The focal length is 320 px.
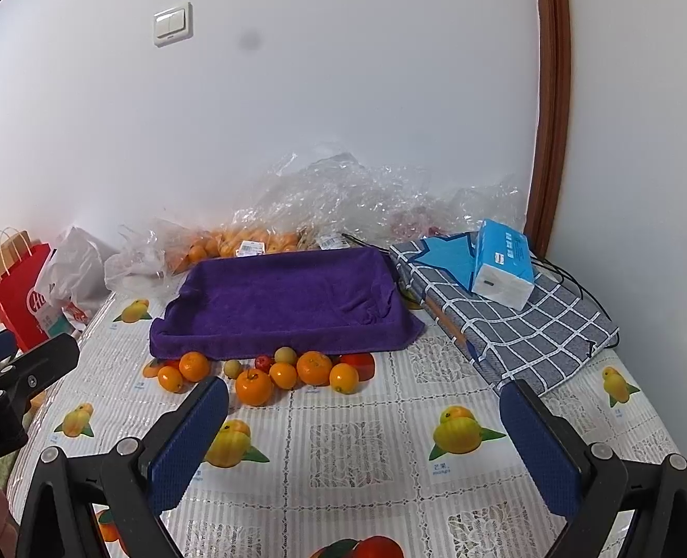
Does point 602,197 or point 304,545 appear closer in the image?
point 304,545

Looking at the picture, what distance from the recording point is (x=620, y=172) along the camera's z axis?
40.1 cm

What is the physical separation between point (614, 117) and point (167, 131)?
900mm

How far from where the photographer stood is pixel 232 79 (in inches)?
20.76

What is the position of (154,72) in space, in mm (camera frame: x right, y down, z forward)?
(-411, -442, 493)

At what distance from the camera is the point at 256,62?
512 mm

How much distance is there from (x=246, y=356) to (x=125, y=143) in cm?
59.0

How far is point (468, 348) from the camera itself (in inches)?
14.34

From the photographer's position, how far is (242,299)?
1.658ft

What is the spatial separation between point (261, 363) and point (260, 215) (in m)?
0.371

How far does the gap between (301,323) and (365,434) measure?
0.638ft

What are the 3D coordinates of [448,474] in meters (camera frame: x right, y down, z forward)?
(0.098, 0.186, 0.254)

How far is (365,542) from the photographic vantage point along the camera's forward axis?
206 millimetres

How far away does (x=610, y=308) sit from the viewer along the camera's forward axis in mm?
477

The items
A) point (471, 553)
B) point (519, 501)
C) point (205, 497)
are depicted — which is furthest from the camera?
point (205, 497)

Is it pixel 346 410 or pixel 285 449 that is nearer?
pixel 285 449

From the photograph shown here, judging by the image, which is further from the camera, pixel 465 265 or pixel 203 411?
pixel 465 265

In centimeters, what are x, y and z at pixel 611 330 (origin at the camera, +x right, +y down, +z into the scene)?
(38.0, 7.2, 33.7)

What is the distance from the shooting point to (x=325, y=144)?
611mm

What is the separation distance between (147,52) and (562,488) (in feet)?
2.729

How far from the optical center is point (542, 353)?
34.3 centimetres

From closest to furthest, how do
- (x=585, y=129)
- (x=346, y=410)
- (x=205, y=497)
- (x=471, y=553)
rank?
(x=471, y=553) → (x=205, y=497) → (x=346, y=410) → (x=585, y=129)

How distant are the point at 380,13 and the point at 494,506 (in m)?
0.771
